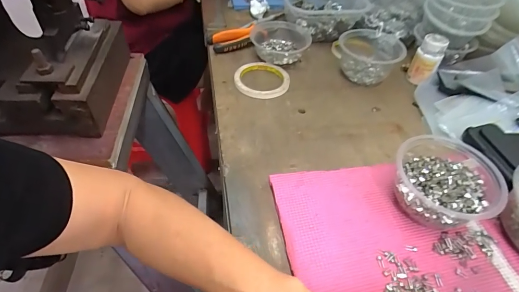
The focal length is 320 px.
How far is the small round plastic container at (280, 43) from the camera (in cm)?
63.6
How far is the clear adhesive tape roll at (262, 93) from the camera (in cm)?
57.4
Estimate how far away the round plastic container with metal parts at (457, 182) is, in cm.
38.6
